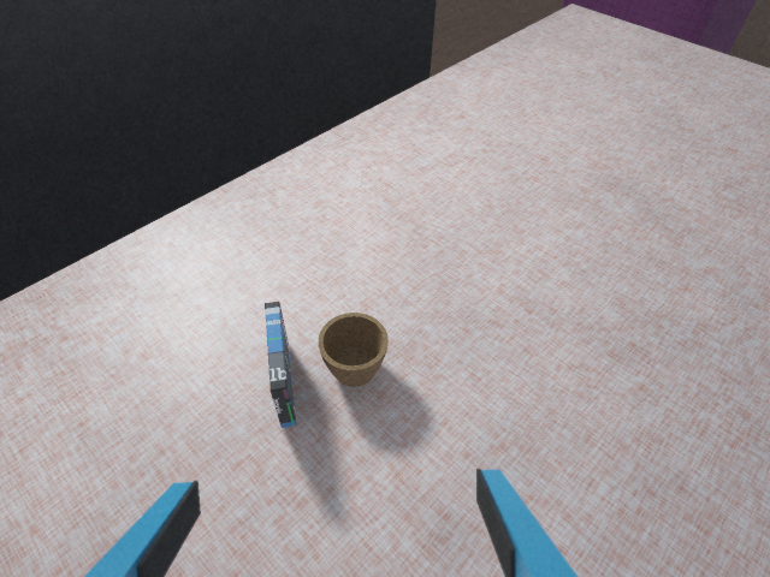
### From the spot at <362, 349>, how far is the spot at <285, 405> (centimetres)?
7.8 cm.

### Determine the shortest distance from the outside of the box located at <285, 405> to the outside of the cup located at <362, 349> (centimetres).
2.2 cm.

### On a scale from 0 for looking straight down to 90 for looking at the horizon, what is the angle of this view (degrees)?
41 degrees.

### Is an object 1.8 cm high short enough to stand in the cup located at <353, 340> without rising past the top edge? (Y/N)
Y.

